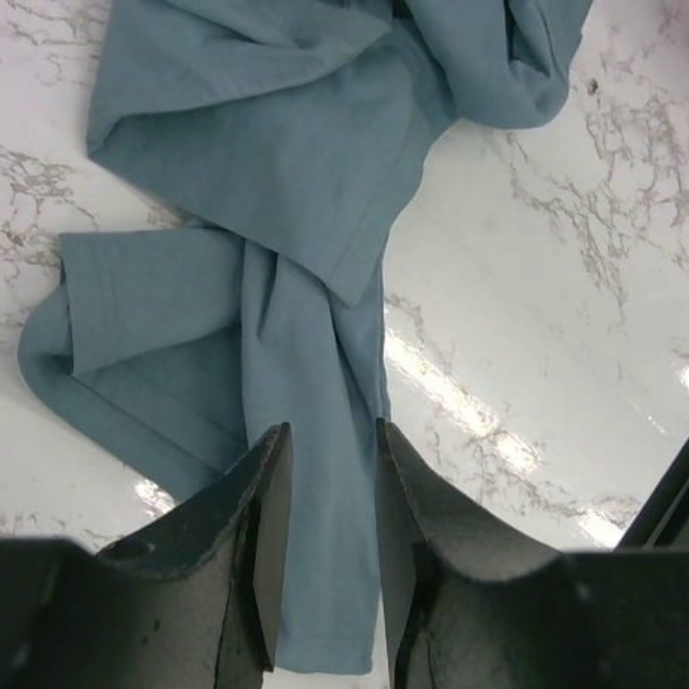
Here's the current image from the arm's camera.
- What side-to-side motion aligns the claw with the cloth @ (286, 119), in centimeters? Count left as positive.
= 2.6
- If the gripper moves 11 cm in the direction it points, is it still short of the cloth @ (286, 119), or not? Yes or no?
= Yes
